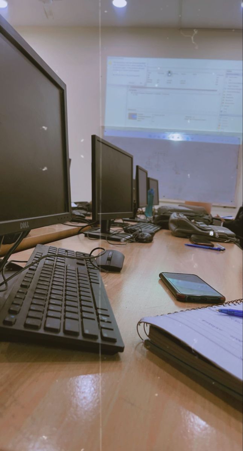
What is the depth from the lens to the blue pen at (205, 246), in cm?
129.3
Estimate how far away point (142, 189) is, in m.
2.16
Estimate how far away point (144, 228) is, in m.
1.64
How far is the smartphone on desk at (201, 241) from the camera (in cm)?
141.8
